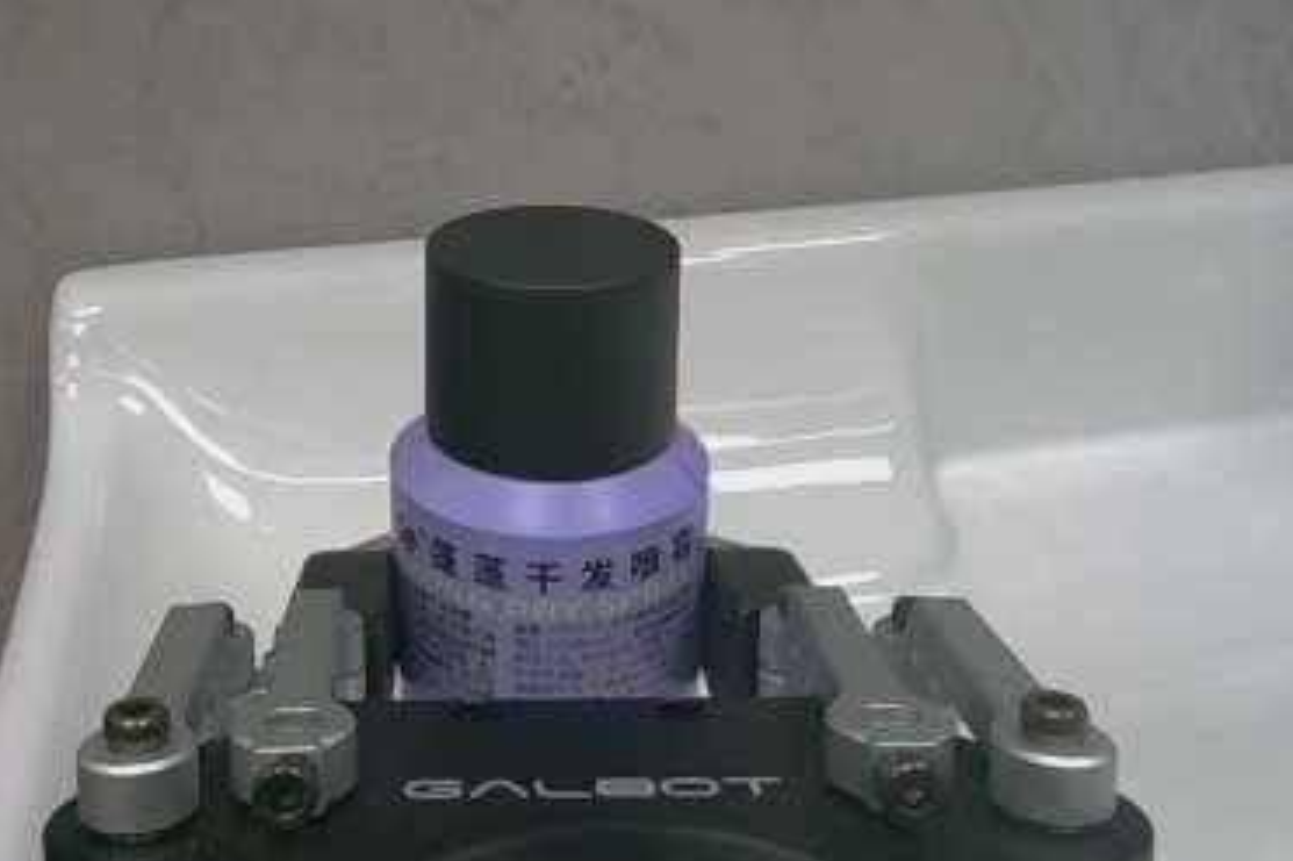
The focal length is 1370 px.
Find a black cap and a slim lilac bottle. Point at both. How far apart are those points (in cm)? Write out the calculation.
Black cap: at (552, 301), depth ≈ 17.2 cm
Slim lilac bottle: at (552, 482), depth ≈ 17.8 cm
Difference across the image ≈ 2.4 cm
Depth difference = 17.8 − 17.2 = 0.6 cm
Total distance = √(difference across the image² + depth difference²) = √(2.4² + 0.6²) = 2.5 cm
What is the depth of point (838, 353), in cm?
33.5
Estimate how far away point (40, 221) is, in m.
0.33
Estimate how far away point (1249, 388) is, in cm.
36.1
